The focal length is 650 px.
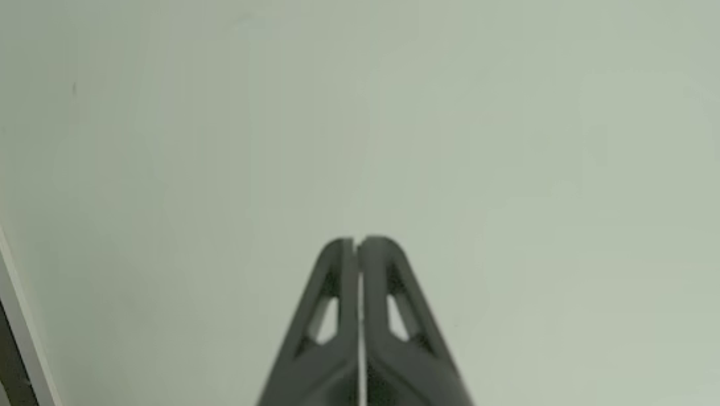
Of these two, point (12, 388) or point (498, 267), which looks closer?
point (498, 267)

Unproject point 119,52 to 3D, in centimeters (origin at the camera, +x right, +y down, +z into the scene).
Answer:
(-24.1, -15.1, 63.9)

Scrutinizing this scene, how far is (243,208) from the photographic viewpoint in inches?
28.85

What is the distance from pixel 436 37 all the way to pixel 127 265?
1.491 feet

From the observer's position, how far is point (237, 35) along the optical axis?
2.063 ft

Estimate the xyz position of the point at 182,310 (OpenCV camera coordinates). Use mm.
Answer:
(-225, 136, 813)

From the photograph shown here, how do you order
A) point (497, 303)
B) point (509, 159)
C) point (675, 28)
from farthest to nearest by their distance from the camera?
point (497, 303), point (509, 159), point (675, 28)

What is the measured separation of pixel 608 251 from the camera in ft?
2.456

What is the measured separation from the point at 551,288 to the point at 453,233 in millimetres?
144

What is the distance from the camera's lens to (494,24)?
618 mm

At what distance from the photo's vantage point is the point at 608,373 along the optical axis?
0.848 metres

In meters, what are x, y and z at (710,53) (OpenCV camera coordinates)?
(0.337, -0.144, 0.623)

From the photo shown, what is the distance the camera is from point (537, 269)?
76.5 centimetres

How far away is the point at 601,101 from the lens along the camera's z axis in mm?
654

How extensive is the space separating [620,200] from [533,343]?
223 mm

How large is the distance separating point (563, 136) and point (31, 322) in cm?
69.9

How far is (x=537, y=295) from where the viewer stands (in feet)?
2.579

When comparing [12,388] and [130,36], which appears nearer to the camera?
[130,36]

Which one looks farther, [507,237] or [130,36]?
[507,237]

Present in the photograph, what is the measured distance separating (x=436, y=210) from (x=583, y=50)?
0.744 ft

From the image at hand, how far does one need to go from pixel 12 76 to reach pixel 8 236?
8.32 inches

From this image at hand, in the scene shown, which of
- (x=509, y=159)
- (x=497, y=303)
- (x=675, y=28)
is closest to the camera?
(x=675, y=28)

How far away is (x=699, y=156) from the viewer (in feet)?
2.232
